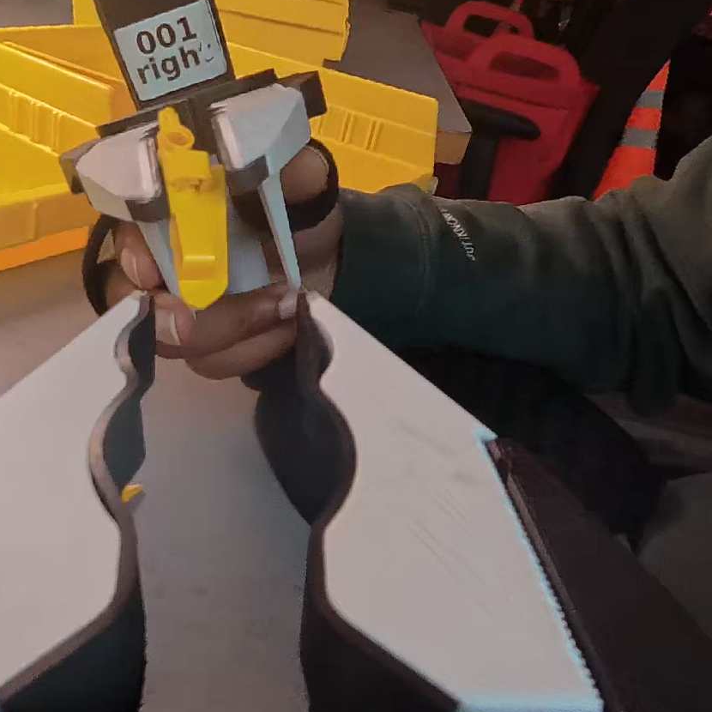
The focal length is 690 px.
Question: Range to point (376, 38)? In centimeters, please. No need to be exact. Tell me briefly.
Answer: About 116 centimeters.

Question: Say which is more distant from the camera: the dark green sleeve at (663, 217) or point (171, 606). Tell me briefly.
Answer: The farther one is the dark green sleeve at (663, 217).

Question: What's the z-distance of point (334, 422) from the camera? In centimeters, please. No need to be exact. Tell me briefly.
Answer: That's 10 centimeters.

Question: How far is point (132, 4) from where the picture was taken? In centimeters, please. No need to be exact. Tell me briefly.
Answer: Around 26 centimeters.

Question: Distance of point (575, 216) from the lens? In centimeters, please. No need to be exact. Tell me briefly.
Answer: It's 40 centimeters away.

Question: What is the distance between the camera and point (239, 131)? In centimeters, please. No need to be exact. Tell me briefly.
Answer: It's roughly 16 centimeters from the lens.

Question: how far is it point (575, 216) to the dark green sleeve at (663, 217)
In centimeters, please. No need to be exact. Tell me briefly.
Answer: It comes to 4 centimeters.

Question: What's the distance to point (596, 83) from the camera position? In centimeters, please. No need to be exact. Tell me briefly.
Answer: The depth is 127 centimeters.

